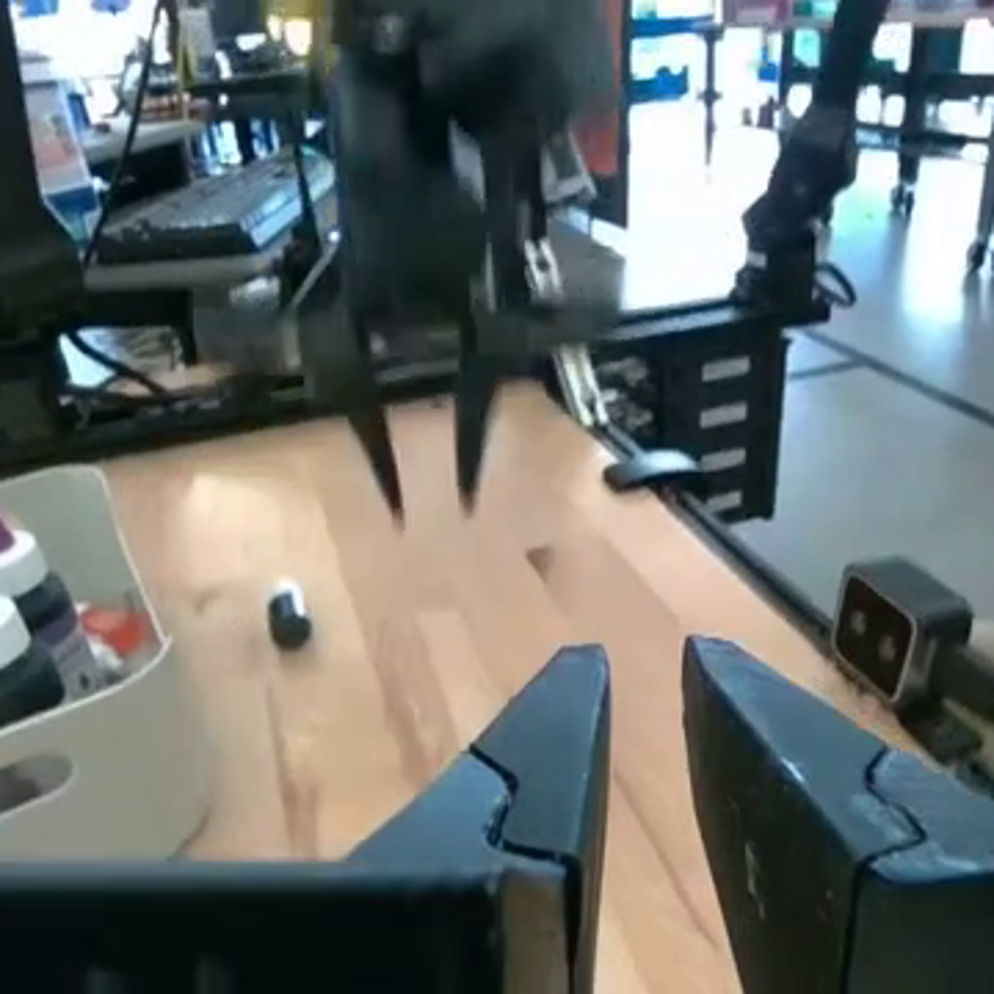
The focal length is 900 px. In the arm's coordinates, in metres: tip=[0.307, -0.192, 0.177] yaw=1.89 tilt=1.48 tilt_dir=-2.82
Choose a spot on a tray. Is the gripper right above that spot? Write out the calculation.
Tray: pixel (78, 782)
Where the gripper would land: below the picture
Offset right in the picture ~ -0.165 m
Offset up in the picture ~ 0.124 m
Picture right, in the arm's axes = (cos(yaw), sin(yaw)) = (cos(1.89), sin(1.89)) = (-0.314, 0.949)
Picture up, in the arm's axes = (-sin(yaw), cos(yaw)) = (-0.949, -0.314)
Move = offset right * picture right + offset up * picture up = -0.165 * (-0.314, 0.949) + 0.124 * (-0.949, -0.314) = (-0.066, -0.196) m
New position = tip + move = (0.307, -0.192) + (-0.066, -0.196) = (0.241, -0.388) m
Distance to move = sqrt((-0.066)**2 + (-0.196)**2) = 0.207 m
Lined up (within 0.02 m)? 0.207 >= 0.02, so no
